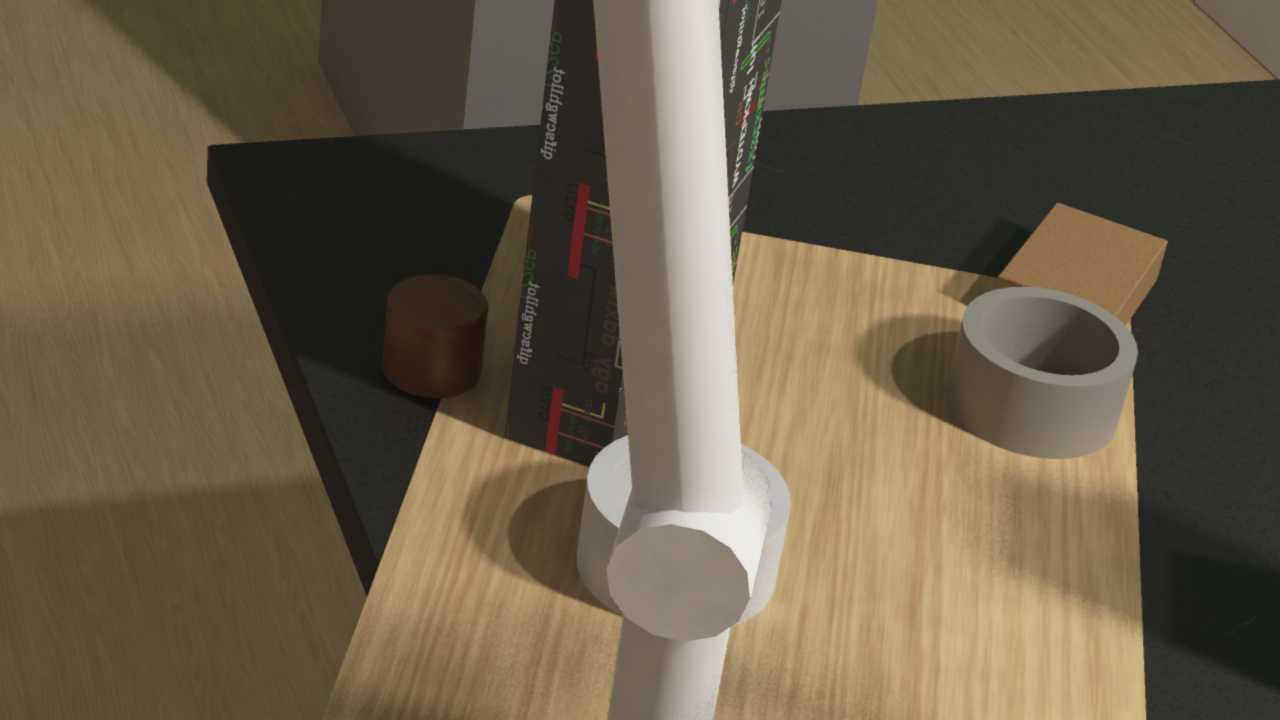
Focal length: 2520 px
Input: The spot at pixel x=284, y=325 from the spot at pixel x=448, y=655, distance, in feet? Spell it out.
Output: one foot
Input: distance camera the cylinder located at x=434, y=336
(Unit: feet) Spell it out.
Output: four feet
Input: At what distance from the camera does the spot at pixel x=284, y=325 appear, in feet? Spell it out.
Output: four feet
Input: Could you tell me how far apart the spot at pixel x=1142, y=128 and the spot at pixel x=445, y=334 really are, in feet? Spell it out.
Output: two feet
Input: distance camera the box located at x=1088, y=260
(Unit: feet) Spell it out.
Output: five feet
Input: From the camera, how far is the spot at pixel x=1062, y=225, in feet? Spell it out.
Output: five feet
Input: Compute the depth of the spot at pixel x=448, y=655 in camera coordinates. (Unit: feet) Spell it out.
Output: four feet
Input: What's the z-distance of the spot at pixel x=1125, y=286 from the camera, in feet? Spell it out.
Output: five feet
